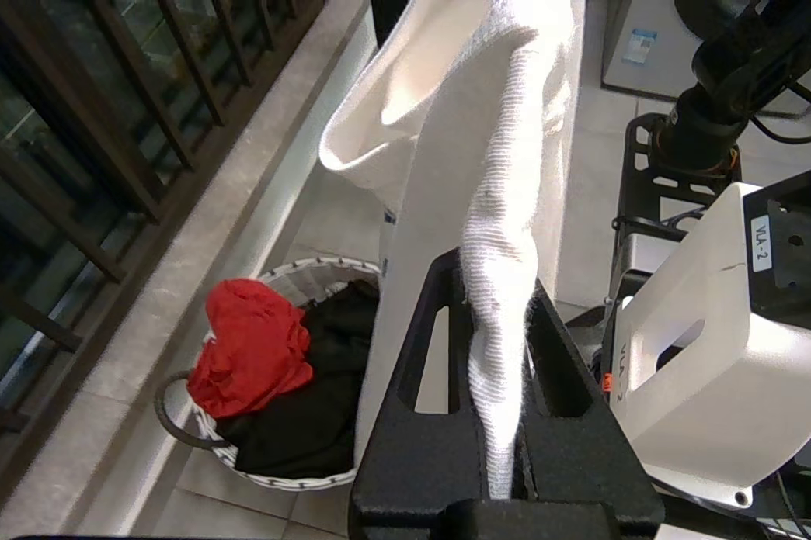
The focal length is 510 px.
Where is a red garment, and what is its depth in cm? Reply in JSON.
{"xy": [252, 367], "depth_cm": 69.6}
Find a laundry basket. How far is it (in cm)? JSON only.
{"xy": [307, 280], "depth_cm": 81.8}
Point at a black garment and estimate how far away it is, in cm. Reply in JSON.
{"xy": [294, 437], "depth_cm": 69.6}
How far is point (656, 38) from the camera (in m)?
1.271
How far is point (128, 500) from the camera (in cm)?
83.4
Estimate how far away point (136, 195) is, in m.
0.817
